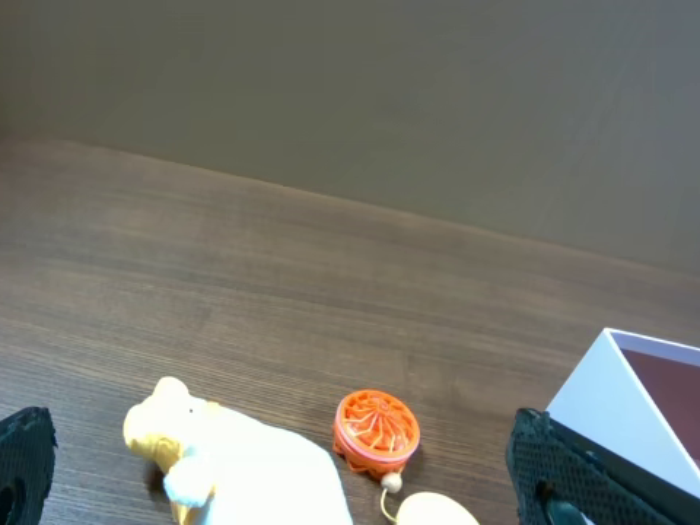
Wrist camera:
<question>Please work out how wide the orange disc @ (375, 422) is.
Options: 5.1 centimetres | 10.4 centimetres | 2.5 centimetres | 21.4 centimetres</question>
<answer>5.1 centimetres</answer>
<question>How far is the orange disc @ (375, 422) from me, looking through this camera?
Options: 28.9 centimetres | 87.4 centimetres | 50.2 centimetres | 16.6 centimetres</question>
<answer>28.9 centimetres</answer>
